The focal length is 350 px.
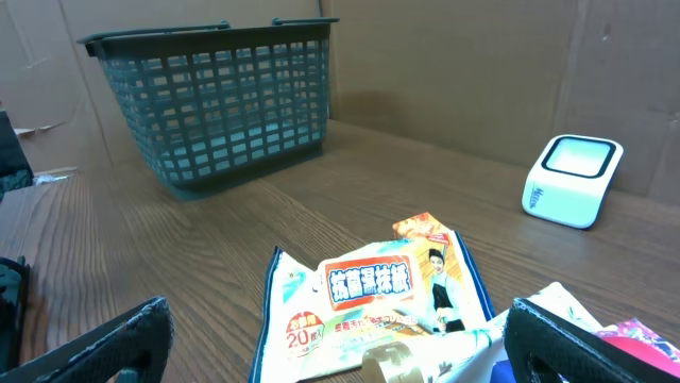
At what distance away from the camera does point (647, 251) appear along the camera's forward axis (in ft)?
1.288

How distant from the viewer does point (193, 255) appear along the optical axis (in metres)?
0.459

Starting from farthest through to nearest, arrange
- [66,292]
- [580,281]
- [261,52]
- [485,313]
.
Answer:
[261,52] > [66,292] > [580,281] > [485,313]

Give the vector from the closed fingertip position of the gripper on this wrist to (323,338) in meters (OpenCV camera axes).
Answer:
(-0.011, 0.092, 0.198)

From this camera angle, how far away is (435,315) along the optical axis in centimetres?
29.9

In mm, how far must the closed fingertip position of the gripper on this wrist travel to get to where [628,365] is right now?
62

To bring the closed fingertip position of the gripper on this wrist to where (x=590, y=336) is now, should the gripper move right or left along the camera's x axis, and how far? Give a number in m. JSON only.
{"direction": "right", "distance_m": 0.052}

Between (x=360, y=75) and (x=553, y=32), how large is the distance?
0.496 meters

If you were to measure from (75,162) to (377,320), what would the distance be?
846 millimetres

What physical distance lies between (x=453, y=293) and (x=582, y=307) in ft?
0.366

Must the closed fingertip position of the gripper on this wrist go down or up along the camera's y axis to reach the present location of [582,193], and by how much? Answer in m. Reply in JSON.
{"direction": "up", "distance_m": 0.031}

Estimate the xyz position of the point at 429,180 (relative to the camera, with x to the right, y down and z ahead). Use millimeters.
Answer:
(166, -17, 618)

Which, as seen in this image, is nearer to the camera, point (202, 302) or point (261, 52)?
point (202, 302)

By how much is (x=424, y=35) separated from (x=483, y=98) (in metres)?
0.196

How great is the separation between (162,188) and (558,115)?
73.5 cm

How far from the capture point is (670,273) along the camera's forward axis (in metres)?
0.358

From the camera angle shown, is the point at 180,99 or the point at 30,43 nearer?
the point at 180,99

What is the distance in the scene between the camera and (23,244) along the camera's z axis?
52.3 centimetres

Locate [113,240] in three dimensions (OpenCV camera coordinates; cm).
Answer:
(-33.5, 7.6, 51.1)

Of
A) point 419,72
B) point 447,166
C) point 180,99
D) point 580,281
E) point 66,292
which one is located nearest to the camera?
point 580,281

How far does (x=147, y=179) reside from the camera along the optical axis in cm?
73.5

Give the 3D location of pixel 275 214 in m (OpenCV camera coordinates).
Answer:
(-0.097, 0.039, 0.548)

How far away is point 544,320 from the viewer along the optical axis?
0.256ft

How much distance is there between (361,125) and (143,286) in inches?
29.22

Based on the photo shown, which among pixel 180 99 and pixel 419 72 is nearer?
pixel 180 99

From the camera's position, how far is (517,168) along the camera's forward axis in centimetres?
63.8

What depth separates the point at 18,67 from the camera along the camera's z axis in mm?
702
